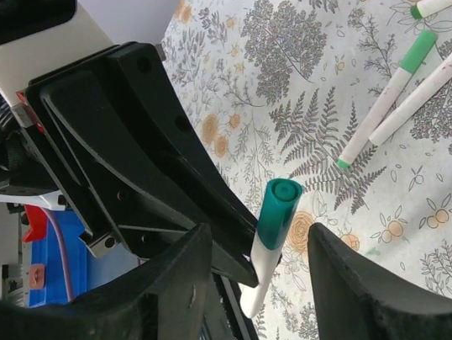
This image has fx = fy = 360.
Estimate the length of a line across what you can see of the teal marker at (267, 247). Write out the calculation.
Physical size ≈ 1.2 cm
Opposite edges: (253, 242), (280, 252)
Size in pixels = sqrt((280 - 253)^2 + (252 - 242)^2) = 29 px
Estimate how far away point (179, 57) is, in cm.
58.7
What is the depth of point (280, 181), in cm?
12.4
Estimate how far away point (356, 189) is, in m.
0.311
